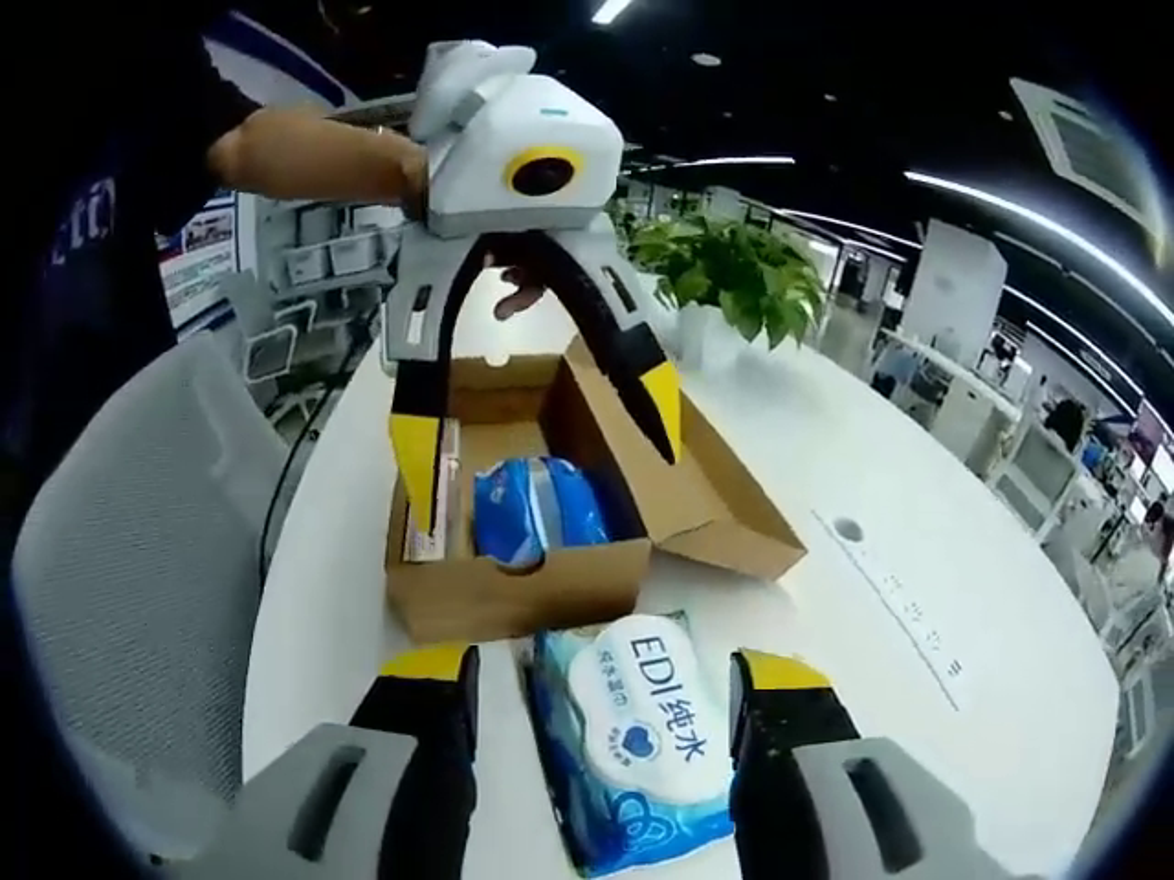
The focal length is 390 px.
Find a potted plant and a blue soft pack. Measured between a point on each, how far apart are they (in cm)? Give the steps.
Potted plant: at (743, 266), depth ≈ 55.5 cm
Blue soft pack: at (531, 505), depth ≈ 26.7 cm
Offset across the image ≈ 46.5 cm
Depth offset = 55.5 - 26.7 = 28.8 cm
Distance = sqrt(offset across the image^2 + depth offset^2) = sqrt(46.5^2 + 28.8^2) = 54.7 cm
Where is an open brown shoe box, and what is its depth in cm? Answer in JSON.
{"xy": [531, 591], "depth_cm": 21.6}
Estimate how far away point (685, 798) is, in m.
0.121
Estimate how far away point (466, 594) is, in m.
0.204
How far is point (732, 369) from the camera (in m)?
0.741
